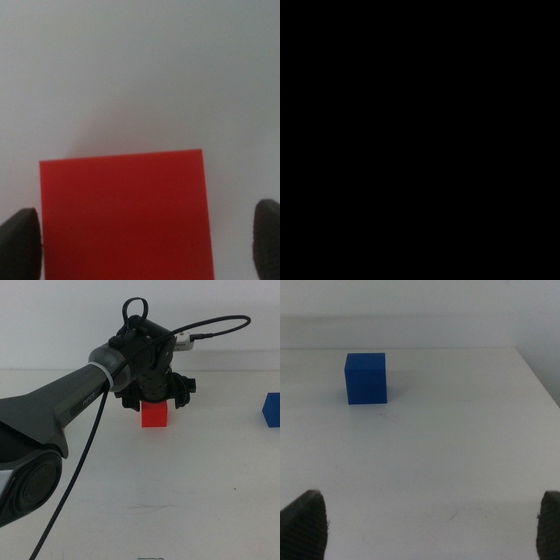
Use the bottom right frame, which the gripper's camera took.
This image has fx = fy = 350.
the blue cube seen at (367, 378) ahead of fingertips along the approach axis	33.9 cm
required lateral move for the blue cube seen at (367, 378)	Left
